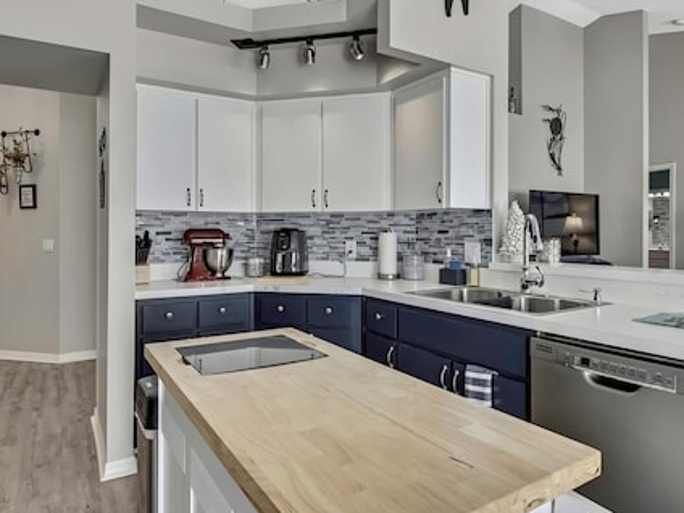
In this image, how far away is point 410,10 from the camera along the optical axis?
8.68 ft

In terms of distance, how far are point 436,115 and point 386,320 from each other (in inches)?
49.4

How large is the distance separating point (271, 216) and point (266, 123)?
727 millimetres

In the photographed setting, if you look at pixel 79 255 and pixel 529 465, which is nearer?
pixel 529 465

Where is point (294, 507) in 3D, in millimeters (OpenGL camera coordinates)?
(-65, -339, -699)

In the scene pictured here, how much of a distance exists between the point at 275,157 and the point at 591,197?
303 cm

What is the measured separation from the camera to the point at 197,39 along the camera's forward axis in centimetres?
324

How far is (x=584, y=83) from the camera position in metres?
5.05

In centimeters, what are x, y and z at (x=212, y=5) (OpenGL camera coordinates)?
(-77, 150, -296)

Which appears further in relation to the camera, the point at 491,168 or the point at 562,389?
the point at 491,168

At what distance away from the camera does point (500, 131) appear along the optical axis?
3.11 meters

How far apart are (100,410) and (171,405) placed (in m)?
1.98

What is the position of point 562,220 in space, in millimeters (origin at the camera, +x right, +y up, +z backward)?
(1899, 317, -4359)

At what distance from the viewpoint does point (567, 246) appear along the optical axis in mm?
4480

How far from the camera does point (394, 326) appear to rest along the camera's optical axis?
2.85 metres

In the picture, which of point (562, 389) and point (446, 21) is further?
point (446, 21)

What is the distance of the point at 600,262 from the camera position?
4028 millimetres

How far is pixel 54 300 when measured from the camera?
503 centimetres

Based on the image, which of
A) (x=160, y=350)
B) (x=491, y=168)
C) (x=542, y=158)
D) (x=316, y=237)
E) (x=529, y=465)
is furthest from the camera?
(x=542, y=158)

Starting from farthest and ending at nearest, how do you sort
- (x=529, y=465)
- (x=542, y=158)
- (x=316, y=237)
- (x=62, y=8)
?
(x=542, y=158) → (x=316, y=237) → (x=62, y=8) → (x=529, y=465)

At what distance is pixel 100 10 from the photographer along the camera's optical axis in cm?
258

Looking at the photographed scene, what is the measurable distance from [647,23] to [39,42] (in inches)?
214

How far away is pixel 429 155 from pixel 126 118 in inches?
68.7
